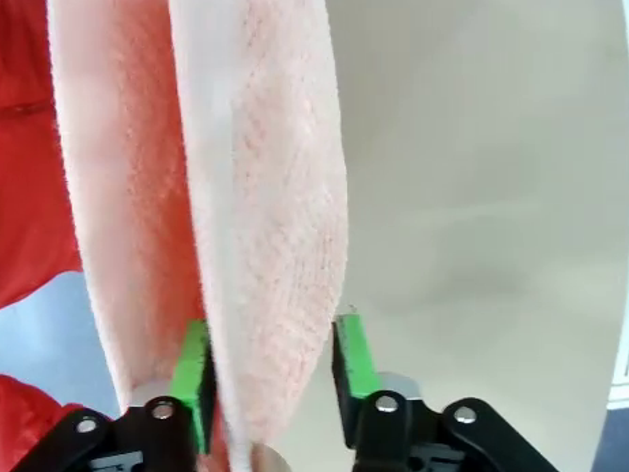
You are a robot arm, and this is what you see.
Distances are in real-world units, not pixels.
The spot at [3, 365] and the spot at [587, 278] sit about 2417 mm from each other.
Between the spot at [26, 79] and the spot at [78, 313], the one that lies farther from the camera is the spot at [78, 313].
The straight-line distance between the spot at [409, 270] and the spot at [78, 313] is 1639 mm.
